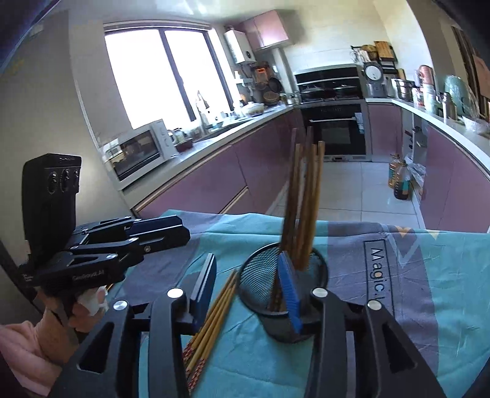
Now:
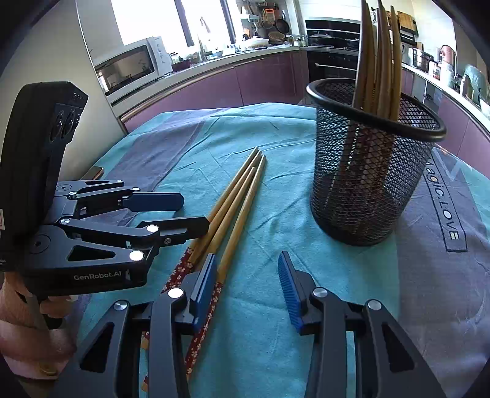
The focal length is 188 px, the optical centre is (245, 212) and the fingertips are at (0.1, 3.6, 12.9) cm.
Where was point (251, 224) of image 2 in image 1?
[225, 328]
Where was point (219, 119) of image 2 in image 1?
[211, 236]
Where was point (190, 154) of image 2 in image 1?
[192, 269]
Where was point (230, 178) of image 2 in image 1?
[216, 295]
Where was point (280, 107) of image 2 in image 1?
[257, 221]
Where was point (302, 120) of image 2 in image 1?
[270, 237]
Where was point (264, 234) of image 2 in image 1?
[232, 334]
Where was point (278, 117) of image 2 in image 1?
[253, 234]
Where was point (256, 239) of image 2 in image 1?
[228, 337]
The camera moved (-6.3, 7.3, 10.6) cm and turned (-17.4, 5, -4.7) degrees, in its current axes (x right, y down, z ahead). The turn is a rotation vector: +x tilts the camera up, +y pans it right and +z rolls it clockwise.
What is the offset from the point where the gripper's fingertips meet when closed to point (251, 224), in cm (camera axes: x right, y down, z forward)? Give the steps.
Match in image 1: (225, 328)
Lens distortion: too large to triangulate
Depth by eye: about 15.0 cm
Right of the camera = (x - centre x) * depth / focal length = (251 - 245) * 15.0 / 188 = 0.5 cm
Down from the camera = (y - centre y) * depth / focal length = (224 - 212) * 15.0 / 188 = 1.0 cm
From the fingertips = (right, down, depth) - fingertips = (0.5, 1.0, 15.0) - (0.1, 3.6, 12.9) = (0.4, -2.6, 2.1) cm
Would the fingertips close on that exact spot? no
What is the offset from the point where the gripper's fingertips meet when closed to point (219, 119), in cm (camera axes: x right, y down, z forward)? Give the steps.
Match in image 1: (211, 236)
Lens distortion: too large to triangulate
Depth by eye: about 26.8 cm
Right of the camera: about -4.2 cm
Down from the camera: about -14.6 cm
From the fingertips = (right, down, depth) - fingertips = (-4.2, -14.6, 26.8) - (0.1, 3.6, 12.9) = (-4.3, -18.2, 13.9) cm
Would the fingertips close on that exact spot? no
